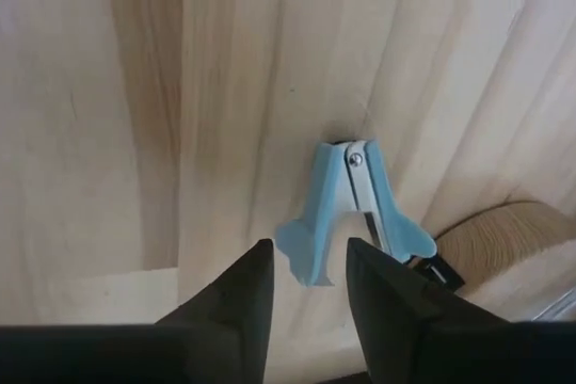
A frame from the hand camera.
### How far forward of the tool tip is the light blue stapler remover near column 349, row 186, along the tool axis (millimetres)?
15 millimetres

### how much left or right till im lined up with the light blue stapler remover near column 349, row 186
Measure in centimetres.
1.2 centimetres to the right

